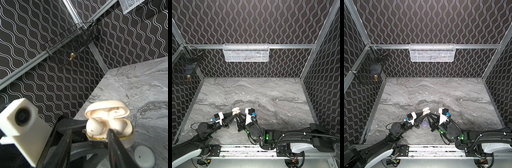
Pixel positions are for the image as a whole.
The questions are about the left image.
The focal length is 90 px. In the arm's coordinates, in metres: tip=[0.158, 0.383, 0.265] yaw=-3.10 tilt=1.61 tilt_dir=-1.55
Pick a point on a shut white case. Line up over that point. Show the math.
Shut white case: at (144, 157)
Going straight down, the gripper lands at: (96, 144)
Offset right in the picture ≈ 0.018 m
Offset up in the picture ≈ 0.081 m (measured in the arm's xy plane; from this camera angle, the point appears below the landing spot)
Picture right, in the arm's axes = (cos(yaw), sin(yaw)) = (cos(-3.10), sin(-3.10)) = (-0.999, -0.042)
Picture up, in the arm's axes = (-sin(yaw), cos(yaw)) = (0.042, -0.999)
Move = offset right × picture right + offset up × picture up = 0.018 × (-0.999, -0.042) + 0.081 × (0.042, -0.999) = (-0.015, -0.082) m
Target = tip + move = (0.158, 0.383) + (-0.015, -0.082) = (0.143, 0.301) m
Length of the move = √((-0.015)² + (-0.082)²) = 0.083 m
Already lined up (within 0.02 m)? 0.083 ≥ 0.02, so no
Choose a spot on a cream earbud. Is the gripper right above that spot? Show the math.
Cream earbud: at (94, 128)
Going straight down, the gripper lands at: (96, 144)
Offset right in the picture ≈ 0.005 m (measured in the arm's xy plane; from this camera angle, the point appears left of the landing spot)
Offset up in the picture ≈ 0.007 m
Picture right, in the arm's axes = (cos(yaw), sin(yaw)) = (cos(-3.10), sin(-3.10)) = (-0.999, -0.042)
Picture up, in the arm's axes = (-sin(yaw), cos(yaw)) = (0.042, -0.999)
Move = offset right × picture right + offset up × picture up = 0.005 × (-0.999, -0.042) + 0.007 × (0.042, -0.999) = (-0.005, -0.007) m
Target = tip + move = (0.158, 0.383) + (-0.005, -0.007) = (0.153, 0.376) m
Length of the move = √((-0.005)² + (-0.007)²) = 0.009 m
Lined up (within 0.02 m)? 0.009 < 0.02, so yes
